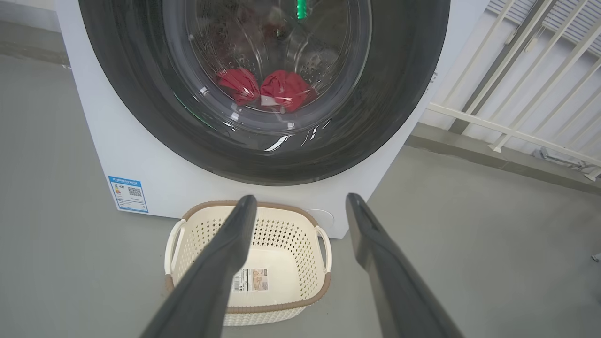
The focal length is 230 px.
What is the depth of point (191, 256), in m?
0.520
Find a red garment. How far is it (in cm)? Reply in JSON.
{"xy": [236, 79], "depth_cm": 46.2}
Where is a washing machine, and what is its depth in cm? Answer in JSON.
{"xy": [257, 97], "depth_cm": 48.4}
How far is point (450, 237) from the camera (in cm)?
87.2
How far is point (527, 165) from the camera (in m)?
1.484
